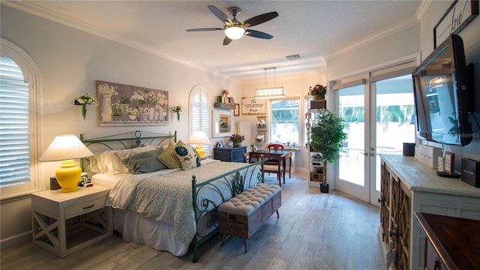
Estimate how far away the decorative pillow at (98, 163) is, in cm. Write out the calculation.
Edges: (97, 154), (97, 173)
Real span ≈ 28.5 cm
Span in pixels = 173 − 154 = 19 px
Focal length ≈ 220 px
Depth = focal length × real span ÷ span in pixels = 220 × 28.5 ÷ 19 = 330.0 cm
